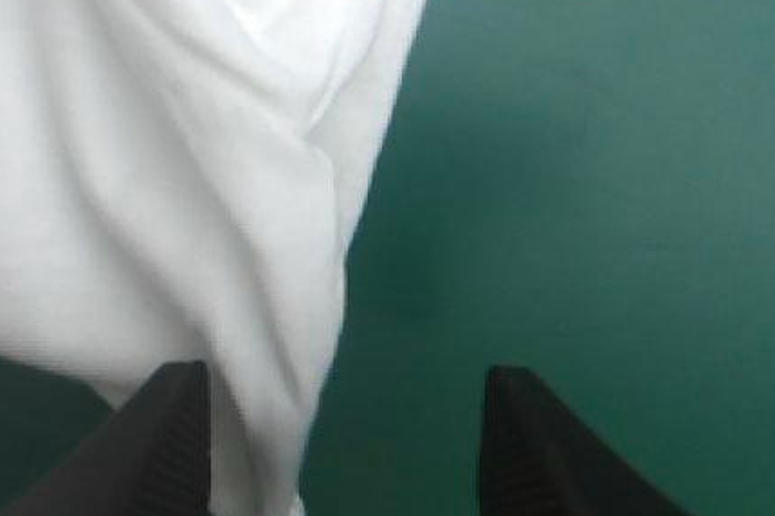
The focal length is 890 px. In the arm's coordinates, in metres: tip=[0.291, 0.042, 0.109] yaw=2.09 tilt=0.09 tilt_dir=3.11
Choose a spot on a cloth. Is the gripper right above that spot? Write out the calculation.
Cloth: at (83, 46)
Where the gripper would land: (341, 382)
Gap right in the image: about -0.038 m
Gap up in the image: about 0.049 m
Image right, in the arm's axes = (cos(yaw), sin(yaw)) = (cos(2.09), sin(2.09)) = (-0.496, 0.868)
Image up, in the arm's axes = (-sin(yaw), cos(yaw)) = (-0.868, -0.496)
Move = gap right * image right + gap up * image up = -0.038 * (-0.496, 0.868) + 0.049 * (-0.868, -0.496) = (-0.024, -0.057) m
Target = tip + move = (0.291, 0.042) + (-0.024, -0.057) = (0.267, -0.015) m
Distance to move = sqrt((-0.024)^2 + (-0.057)^2) = 0.062 m
Lined up (within 0.02 m)? 0.062 >= 0.02, so no
